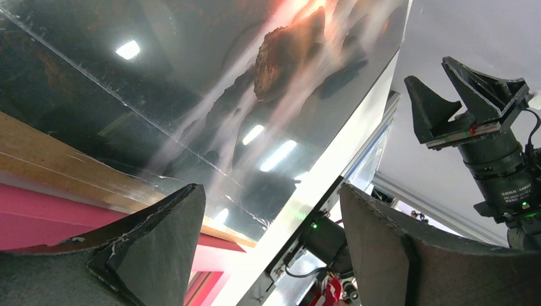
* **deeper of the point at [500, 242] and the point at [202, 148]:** point at [500, 242]
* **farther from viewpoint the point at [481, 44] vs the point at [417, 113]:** point at [481, 44]
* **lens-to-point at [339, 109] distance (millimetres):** 299
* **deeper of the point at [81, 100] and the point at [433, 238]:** point at [81, 100]
